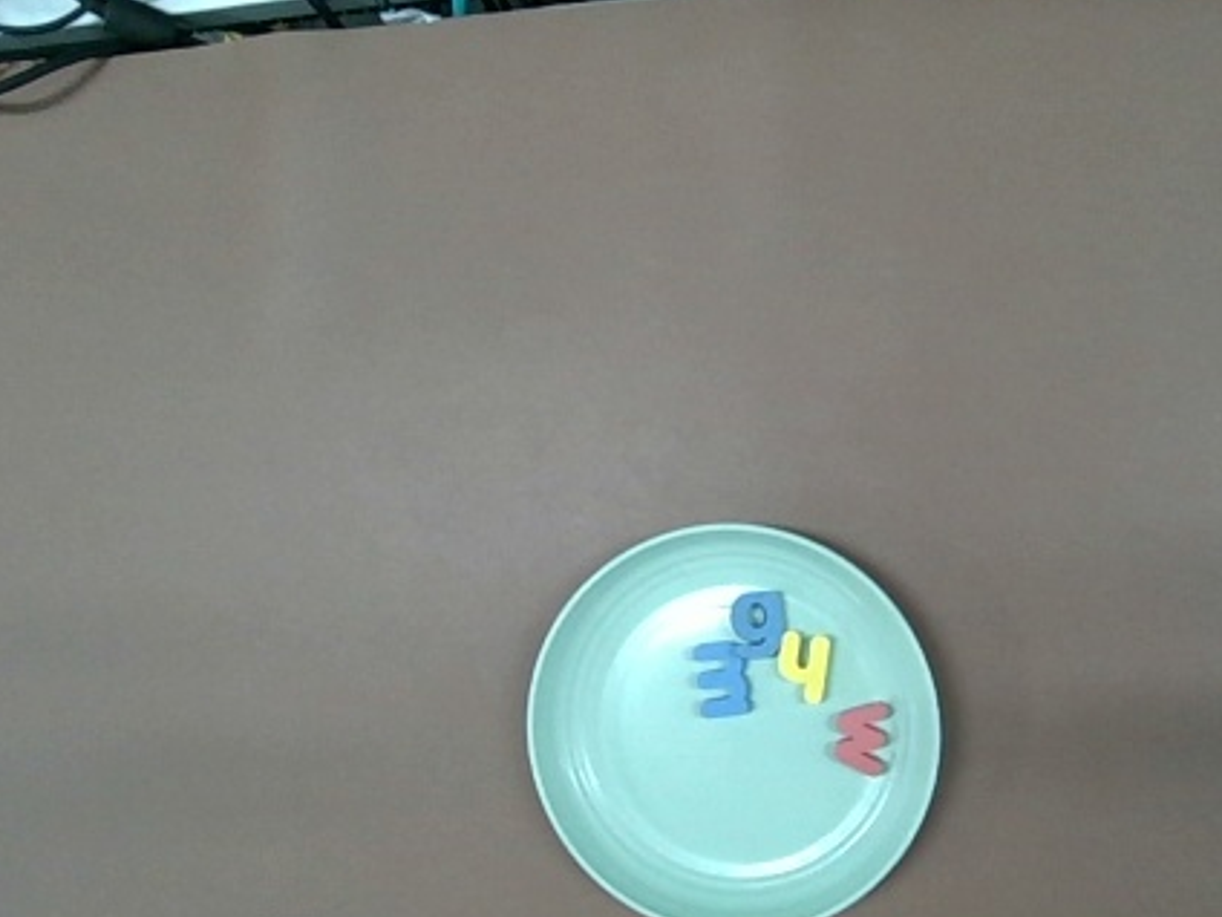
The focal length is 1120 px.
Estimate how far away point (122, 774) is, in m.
0.614
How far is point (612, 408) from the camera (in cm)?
56.6
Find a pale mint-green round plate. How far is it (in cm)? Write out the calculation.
Location: (733, 823)
Opposite edges: (528, 731), (938, 731)
Span in pixels = 938 − 528 = 410 px
Physical span ≈ 19.9 cm
Distance from the camera = focal length × physical span / span in pixels = 1120 × 19.9 / 410 = 54.4 cm
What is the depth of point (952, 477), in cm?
54.2
